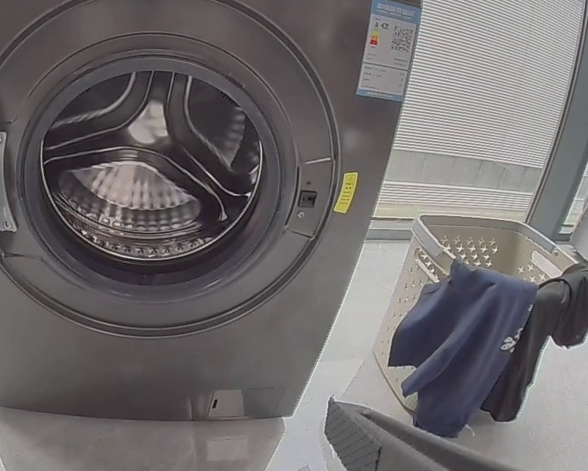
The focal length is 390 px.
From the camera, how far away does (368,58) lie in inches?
17.25

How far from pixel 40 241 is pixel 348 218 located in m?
0.399

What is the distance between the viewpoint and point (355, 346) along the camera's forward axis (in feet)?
3.308

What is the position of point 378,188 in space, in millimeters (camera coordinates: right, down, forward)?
(110, -59, 532)

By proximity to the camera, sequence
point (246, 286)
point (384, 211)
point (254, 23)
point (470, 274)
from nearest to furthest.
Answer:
1. point (254, 23)
2. point (246, 286)
3. point (470, 274)
4. point (384, 211)

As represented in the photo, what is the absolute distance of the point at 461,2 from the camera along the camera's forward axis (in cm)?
132.2

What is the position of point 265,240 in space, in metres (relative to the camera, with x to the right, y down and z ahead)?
(-0.036, 0.006, 0.521)

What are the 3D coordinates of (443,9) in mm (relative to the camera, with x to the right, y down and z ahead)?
(574, -753, 1310)

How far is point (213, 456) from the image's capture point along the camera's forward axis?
0.643 metres

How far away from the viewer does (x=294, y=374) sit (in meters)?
0.679

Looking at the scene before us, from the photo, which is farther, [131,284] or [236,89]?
[131,284]

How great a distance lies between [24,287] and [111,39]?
34.5 cm

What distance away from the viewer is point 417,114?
1474 millimetres

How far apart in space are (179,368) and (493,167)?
1.645 m

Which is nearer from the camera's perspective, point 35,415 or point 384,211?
point 35,415

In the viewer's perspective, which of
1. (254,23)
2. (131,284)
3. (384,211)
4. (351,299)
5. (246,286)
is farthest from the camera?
(384,211)

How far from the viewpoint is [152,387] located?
1.964ft

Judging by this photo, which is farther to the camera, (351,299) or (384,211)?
(384,211)

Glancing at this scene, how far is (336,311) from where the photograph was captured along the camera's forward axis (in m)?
0.625

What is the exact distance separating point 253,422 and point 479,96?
144.0 centimetres

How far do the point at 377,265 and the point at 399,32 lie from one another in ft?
3.379

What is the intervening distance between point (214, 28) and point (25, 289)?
1.340 ft

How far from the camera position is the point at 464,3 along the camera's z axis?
4.357 ft
